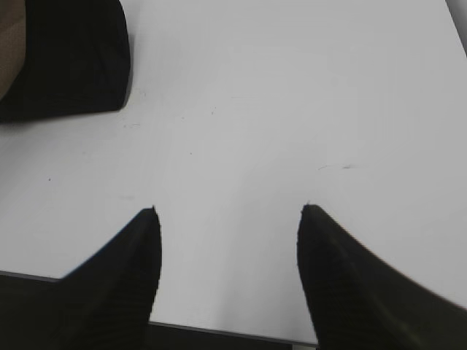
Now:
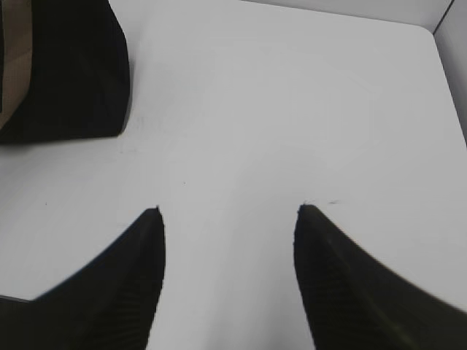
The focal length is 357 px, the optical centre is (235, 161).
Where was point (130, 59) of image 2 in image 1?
[129, 32]
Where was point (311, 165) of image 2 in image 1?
[322, 131]
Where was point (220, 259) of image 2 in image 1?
[230, 229]
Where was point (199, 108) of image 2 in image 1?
[203, 79]
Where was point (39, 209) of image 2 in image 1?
[41, 184]
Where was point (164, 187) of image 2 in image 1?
[169, 159]
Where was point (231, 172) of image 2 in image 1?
[238, 142]
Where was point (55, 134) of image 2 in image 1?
[55, 109]
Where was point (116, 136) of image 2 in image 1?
[118, 111]
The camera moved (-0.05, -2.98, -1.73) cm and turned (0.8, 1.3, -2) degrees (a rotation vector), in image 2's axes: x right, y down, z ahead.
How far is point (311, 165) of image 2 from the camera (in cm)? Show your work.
Same point in image 1: (322, 131)
Lens distortion: small
Without the rotation = (322, 131) rotated by (-0.8, -1.3, 2) degrees = (314, 139)
Disparity in y = 139 − 165 = -26 px
Pixels from centre = 139 − 161 = -22 px
Depth = (focal length × move down − pixels from centre × move ahead) ÷ disparity = (357 × (-2.98) − (-22) × (-1.73)) ÷ (-26) = (-1063.86 − 38.06) ÷ (-26) = -1101.92 ÷ (-26) = 42.4 cm
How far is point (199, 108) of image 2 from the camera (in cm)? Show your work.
Same point in image 1: (203, 79)
Lens distortion: small
Without the rotation = (203, 79) rotated by (-0.8, -1.3, 2) degrees = (198, 83)
Disparity in y = 83 − 108 = -25 px
Pixels from centre = 83 − 161 = -78 px
Depth = (focal length × move down − pixels from centre × move ahead) ÷ disparity = (357 × (-2.98) − (-78) × (-1.73)) ÷ (-25) = (-1063.86 − 134.94) ÷ (-25) = -1198.8 ÷ (-25) = 48.0 cm
